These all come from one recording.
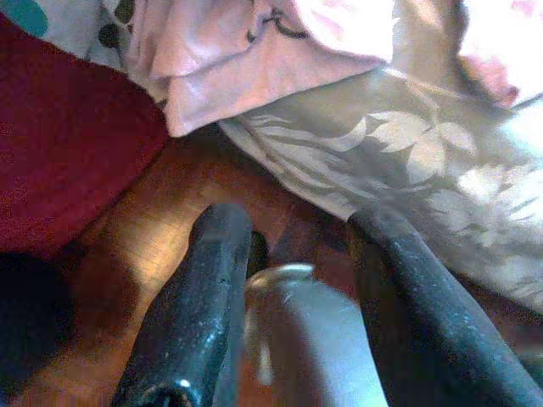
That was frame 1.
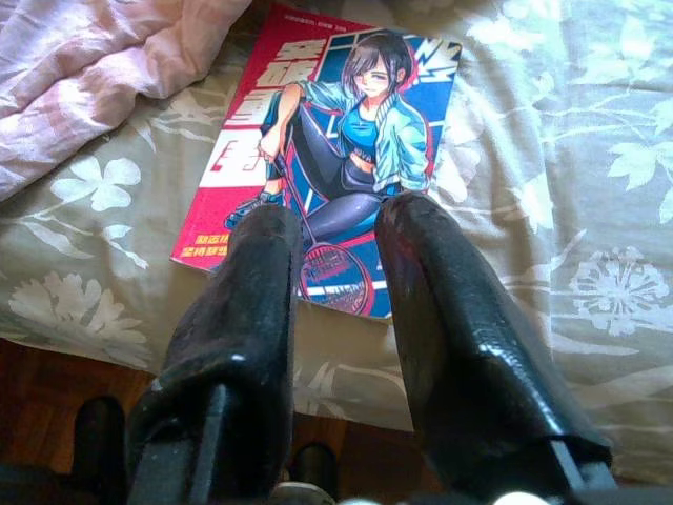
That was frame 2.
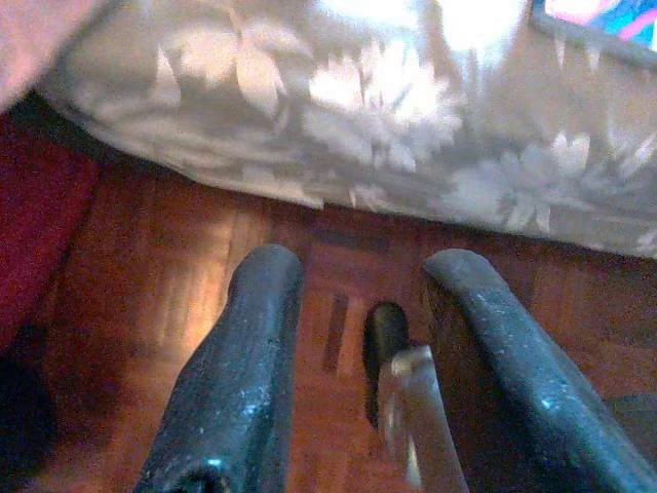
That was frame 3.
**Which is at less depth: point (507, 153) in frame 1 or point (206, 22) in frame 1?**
point (206, 22) in frame 1

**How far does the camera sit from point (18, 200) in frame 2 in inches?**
11.1

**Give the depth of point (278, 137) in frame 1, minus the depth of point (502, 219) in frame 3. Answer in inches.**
-4.9

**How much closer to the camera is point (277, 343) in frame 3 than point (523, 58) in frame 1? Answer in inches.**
6.2

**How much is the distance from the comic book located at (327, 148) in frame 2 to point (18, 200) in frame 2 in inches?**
8.3

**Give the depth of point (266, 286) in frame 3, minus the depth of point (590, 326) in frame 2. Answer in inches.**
-7.4

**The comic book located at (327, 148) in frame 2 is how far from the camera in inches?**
11.2

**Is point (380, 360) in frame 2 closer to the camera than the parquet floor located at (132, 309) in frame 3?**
yes

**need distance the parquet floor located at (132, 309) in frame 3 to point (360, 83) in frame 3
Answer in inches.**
21.2

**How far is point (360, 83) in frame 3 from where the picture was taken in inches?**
10.4

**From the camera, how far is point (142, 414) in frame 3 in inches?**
25.2

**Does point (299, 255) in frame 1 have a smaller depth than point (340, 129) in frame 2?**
no

